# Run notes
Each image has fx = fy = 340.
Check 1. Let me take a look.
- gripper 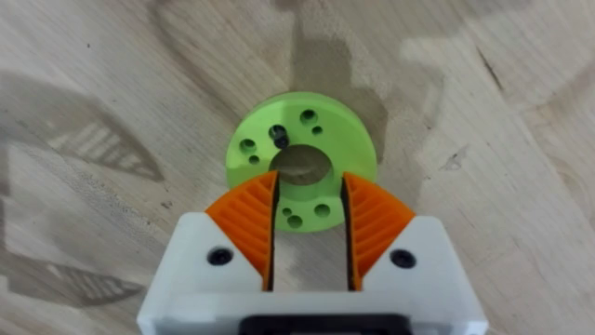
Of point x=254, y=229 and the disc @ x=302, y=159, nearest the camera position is point x=254, y=229.
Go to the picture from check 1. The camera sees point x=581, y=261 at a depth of 253 millimetres.
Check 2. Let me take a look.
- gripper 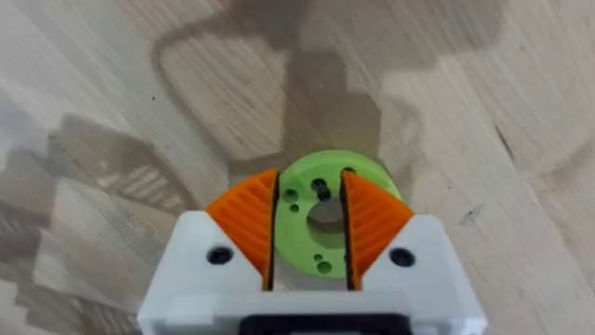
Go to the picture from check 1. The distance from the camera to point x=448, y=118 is 204 millimetres.
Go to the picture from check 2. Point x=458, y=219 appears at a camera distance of 240 millimetres.
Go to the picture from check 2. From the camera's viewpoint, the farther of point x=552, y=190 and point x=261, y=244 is point x=552, y=190.
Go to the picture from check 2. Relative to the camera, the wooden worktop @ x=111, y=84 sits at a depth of 205 millimetres.
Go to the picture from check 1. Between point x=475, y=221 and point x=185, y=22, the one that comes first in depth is point x=185, y=22.
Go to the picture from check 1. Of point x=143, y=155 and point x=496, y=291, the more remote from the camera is point x=496, y=291.
